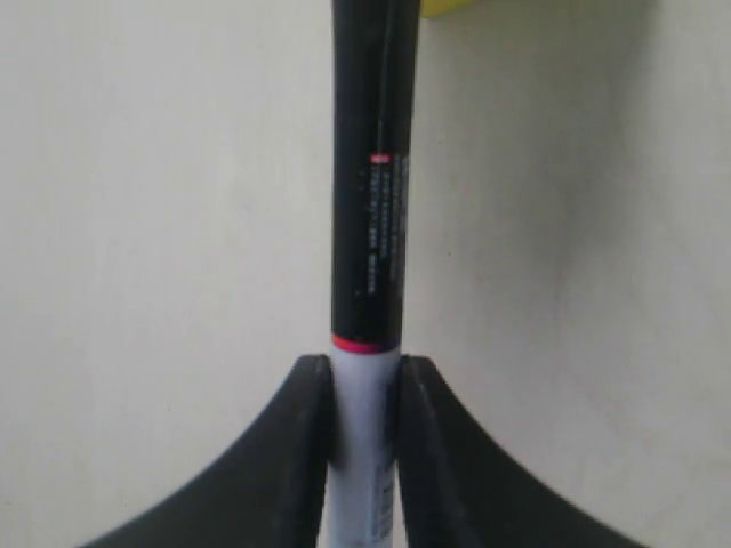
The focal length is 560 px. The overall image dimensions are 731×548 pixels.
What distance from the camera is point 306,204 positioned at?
18.6cm

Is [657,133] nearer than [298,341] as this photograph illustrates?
Yes

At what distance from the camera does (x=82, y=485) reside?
28.0cm

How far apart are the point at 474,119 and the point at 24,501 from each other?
0.323 meters

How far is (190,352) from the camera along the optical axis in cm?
22.6

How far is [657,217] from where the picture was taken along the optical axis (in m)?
0.134

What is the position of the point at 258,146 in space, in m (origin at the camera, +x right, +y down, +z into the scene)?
(-0.036, -0.035, 0.194)

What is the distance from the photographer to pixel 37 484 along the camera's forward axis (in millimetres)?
304

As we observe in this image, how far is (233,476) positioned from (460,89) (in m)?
0.118

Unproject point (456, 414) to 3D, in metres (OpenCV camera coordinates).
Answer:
(0.015, 0.027, 0.092)

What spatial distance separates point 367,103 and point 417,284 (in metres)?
0.085

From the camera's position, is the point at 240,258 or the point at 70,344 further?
the point at 70,344

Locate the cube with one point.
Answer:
[439, 5]

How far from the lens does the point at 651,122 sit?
13.2cm

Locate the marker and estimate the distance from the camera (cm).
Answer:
[372, 206], 9.8 cm

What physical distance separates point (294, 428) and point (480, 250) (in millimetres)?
88

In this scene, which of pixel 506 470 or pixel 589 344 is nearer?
pixel 506 470

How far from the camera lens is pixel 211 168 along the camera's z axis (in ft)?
0.679

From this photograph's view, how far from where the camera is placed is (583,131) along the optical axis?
0.140 meters
